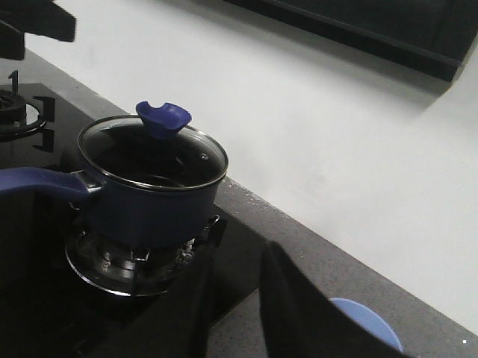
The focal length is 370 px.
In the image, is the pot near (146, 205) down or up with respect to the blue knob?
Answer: down
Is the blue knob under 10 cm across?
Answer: yes
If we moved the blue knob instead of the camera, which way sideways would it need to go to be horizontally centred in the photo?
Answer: right
